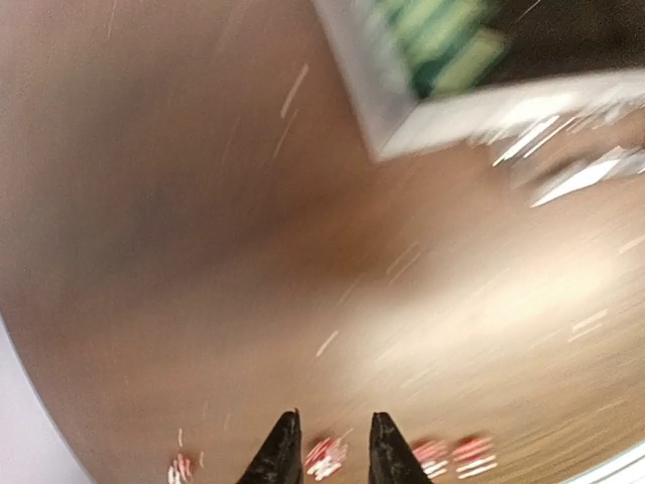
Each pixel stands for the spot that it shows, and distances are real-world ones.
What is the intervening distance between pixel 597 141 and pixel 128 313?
0.982ft

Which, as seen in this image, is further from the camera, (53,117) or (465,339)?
(53,117)

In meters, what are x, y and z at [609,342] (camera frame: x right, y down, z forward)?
(0.163, 0.053, 0.148)

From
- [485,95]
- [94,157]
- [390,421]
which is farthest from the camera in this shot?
[94,157]

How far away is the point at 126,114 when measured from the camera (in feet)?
0.578

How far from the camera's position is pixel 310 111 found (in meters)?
0.158

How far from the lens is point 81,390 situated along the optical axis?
0.741 feet

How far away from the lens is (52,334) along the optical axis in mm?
221

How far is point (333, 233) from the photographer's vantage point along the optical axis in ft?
0.545

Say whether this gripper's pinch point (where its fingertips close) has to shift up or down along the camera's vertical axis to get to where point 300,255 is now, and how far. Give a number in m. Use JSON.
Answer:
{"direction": "up", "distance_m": 0.051}

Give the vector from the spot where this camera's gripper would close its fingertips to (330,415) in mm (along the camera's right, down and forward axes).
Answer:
(-2, 43, 90)

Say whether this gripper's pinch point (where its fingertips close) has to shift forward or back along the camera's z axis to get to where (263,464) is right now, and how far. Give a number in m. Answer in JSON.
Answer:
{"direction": "back", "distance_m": 0.029}

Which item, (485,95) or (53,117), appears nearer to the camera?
(485,95)

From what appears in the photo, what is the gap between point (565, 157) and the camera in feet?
0.455

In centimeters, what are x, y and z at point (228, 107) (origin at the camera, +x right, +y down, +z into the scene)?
(-5.5, -7.7, 16.5)

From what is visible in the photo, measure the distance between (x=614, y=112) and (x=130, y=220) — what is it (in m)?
0.289

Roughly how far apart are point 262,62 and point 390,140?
0.090 metres

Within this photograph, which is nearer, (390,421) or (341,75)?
(390,421)

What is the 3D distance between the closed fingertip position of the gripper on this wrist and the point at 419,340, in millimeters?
87

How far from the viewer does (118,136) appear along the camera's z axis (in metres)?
0.179

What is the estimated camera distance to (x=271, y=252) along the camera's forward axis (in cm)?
17.3

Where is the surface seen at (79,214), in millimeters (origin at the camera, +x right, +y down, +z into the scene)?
(-178, -27, 194)

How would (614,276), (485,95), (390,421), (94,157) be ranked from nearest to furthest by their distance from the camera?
(390,421) < (485,95) < (614,276) < (94,157)

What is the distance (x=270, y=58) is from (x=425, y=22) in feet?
0.284

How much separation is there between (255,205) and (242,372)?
0.322 feet

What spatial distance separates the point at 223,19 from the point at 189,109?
57mm

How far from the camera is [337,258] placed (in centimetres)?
16.8
